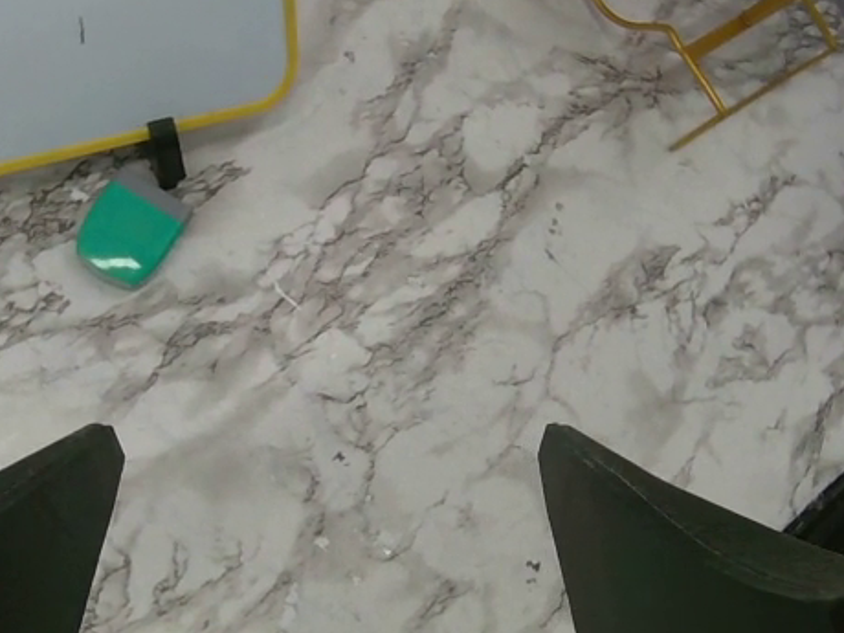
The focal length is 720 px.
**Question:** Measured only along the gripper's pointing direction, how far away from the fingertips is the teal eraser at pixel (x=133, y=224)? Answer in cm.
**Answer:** About 19.8 centimeters, forward only.

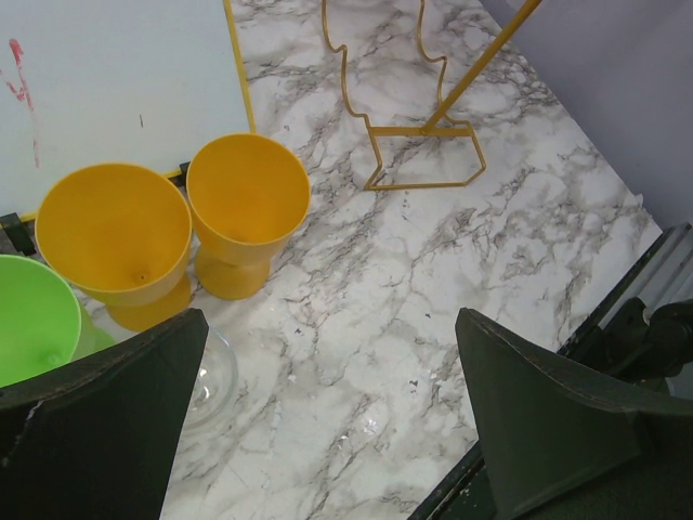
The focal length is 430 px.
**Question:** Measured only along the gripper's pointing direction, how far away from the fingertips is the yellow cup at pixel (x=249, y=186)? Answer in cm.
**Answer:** About 18.7 centimeters, forward only.

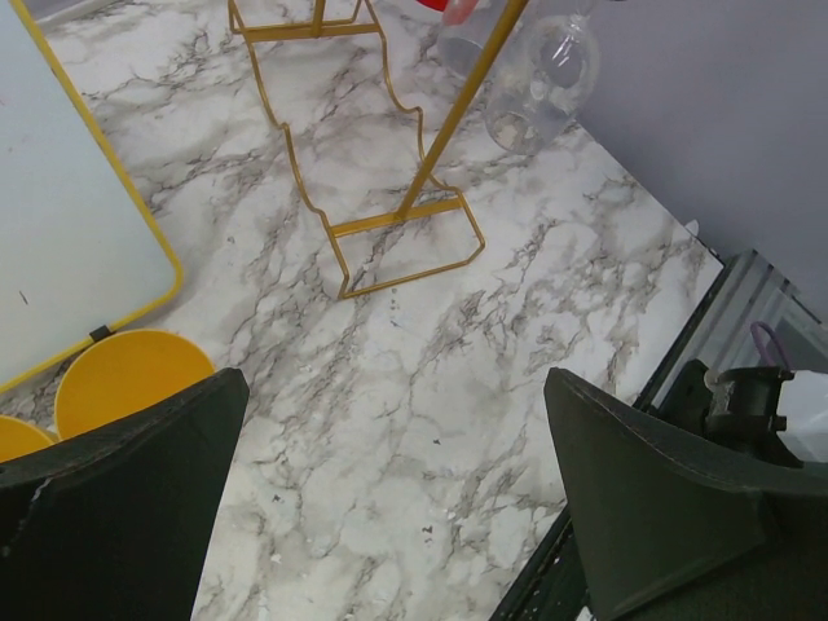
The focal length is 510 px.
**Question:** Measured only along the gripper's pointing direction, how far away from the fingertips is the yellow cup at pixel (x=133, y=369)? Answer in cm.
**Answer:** About 9.6 centimeters, forward only.

